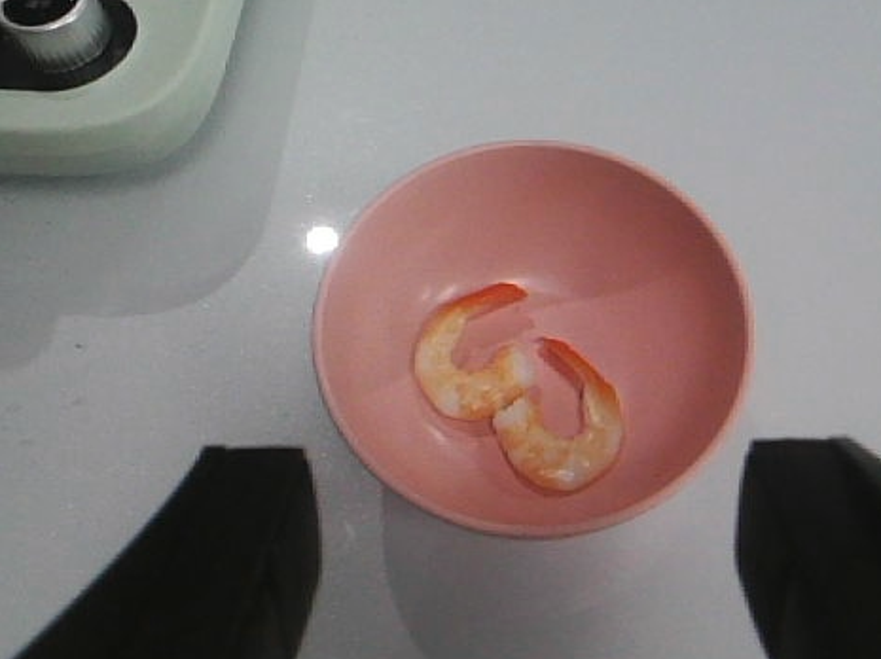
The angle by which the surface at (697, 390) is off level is 62 deg.
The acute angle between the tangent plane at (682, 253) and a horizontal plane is 63 deg.
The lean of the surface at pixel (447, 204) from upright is 26 deg.
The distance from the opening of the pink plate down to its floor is 51 millimetres.
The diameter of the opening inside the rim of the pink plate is 127 millimetres.
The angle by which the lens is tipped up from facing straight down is 26 deg.
